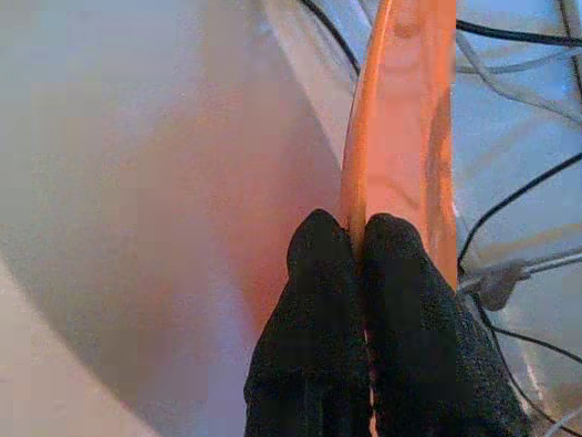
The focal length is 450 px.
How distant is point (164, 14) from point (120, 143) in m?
0.075

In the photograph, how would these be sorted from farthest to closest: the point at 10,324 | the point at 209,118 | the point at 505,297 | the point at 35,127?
the point at 505,297 → the point at 209,118 → the point at 35,127 → the point at 10,324

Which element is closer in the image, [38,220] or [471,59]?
[38,220]

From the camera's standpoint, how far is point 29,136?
11.4 cm

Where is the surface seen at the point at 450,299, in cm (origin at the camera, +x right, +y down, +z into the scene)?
(2.5, 1.3, 7.0)

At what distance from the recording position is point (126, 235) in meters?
0.126

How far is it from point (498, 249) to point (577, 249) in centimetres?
9.2

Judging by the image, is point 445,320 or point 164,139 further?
point 164,139

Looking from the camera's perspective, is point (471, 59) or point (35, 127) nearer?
point (35, 127)

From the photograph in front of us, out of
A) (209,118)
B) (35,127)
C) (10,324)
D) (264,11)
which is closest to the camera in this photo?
(10,324)

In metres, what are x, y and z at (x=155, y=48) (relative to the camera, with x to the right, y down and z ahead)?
(-0.051, -0.064, 0.170)

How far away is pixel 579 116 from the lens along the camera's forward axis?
1.336 feet

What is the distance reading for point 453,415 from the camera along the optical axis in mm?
56

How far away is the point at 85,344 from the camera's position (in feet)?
0.345

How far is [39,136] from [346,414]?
10.2 cm

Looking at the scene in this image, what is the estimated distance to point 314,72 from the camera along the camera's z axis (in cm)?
33.4

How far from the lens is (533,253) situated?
570 mm

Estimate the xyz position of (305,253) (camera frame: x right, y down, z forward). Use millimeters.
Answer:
(3, 6, 79)

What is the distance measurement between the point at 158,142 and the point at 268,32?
6.36 inches

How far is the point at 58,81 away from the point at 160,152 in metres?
0.037

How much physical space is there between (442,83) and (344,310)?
7.67 inches

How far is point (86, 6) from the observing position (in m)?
0.145

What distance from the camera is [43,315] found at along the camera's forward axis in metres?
0.101
